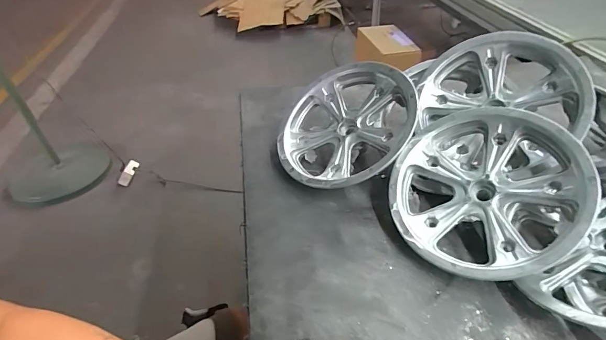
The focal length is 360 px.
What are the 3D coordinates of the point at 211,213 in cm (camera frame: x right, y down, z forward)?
(-38.5, 18.3, 153.9)

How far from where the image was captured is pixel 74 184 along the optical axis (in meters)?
1.606

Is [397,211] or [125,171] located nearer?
[397,211]

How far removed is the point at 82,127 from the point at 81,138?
0.090 metres

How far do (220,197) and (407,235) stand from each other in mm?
1256

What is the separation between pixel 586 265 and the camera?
365mm

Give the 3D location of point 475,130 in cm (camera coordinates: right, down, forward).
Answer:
(23.0, -5.3, 47.0)

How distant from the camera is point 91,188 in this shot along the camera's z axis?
161.0cm

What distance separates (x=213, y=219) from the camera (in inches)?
59.79

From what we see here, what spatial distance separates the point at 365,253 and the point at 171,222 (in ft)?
4.140

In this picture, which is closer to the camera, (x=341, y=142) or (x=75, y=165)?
(x=341, y=142)

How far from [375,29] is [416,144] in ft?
5.780

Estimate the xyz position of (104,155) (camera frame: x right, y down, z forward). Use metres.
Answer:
(-0.920, -0.066, 1.715)

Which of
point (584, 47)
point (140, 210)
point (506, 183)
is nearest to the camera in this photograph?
point (506, 183)

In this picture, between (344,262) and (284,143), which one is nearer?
(344,262)

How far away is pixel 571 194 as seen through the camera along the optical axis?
374 mm

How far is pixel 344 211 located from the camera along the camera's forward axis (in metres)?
0.489

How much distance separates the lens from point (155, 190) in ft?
5.360

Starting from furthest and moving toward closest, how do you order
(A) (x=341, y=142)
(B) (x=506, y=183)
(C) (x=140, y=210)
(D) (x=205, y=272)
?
(C) (x=140, y=210)
(D) (x=205, y=272)
(A) (x=341, y=142)
(B) (x=506, y=183)

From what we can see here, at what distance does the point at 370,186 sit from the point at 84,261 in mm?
1302

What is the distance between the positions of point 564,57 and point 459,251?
27.9 cm

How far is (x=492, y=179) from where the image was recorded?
1.399 feet

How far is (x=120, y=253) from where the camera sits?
142.1 centimetres
